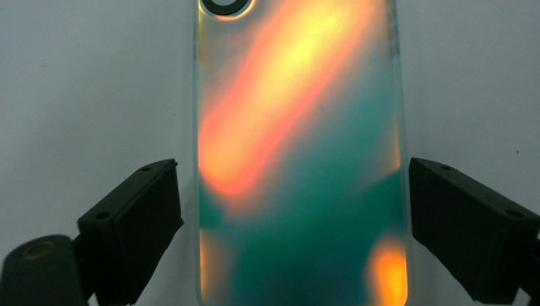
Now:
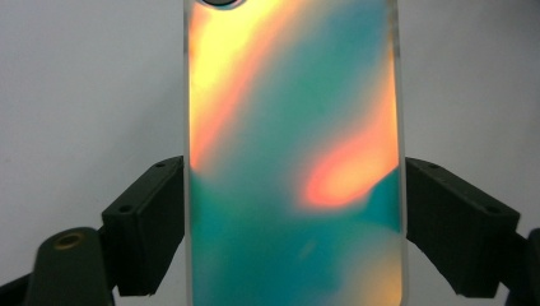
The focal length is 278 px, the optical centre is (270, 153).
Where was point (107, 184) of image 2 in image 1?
[186, 96]
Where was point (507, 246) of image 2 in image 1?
on the gripper
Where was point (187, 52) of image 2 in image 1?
moved
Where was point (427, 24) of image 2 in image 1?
out of view
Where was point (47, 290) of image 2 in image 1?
on the gripper
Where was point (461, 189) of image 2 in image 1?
on the gripper
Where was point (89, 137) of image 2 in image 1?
[148, 29]
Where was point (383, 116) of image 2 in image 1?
moved
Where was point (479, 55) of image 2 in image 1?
out of view
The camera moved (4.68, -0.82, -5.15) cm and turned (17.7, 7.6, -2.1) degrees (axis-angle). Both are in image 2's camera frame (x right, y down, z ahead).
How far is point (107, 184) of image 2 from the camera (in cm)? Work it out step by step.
In image 1: (186, 96)
Lens distortion: small
Without the rotation = (186, 96) rotated by (-17.7, -7.6, 2.1) degrees = (146, 178)
Disparity in x = 146 - 107 = 39 px
Pixels from centre = 146 - 270 = -124 px
Depth = (focal length * move right - pixels from centre * move ahead) / disparity = (278 * 4.68 - (-124) * (-5.15)) / 39 = (1301.04 - 638.6) / 39 = 662.44 / 39 = 17.0 cm
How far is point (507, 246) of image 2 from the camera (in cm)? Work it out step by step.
In image 1: it moves with the camera, so can't triangulate
Depth by eye: about 6.0 cm
